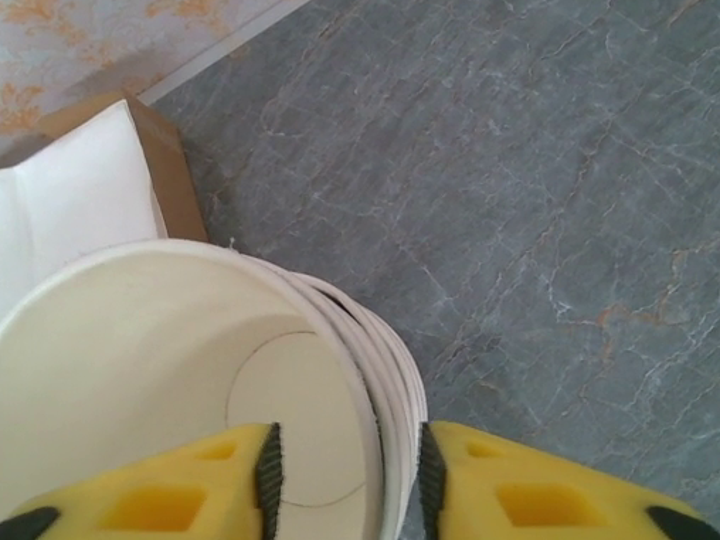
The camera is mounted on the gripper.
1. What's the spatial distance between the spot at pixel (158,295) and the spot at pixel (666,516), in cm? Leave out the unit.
10.6
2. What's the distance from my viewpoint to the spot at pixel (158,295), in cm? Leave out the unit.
12.8
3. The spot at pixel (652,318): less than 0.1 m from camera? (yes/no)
no
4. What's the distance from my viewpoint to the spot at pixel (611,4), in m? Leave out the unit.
0.311
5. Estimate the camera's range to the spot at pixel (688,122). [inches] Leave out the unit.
11.5
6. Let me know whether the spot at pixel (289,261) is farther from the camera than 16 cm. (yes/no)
yes
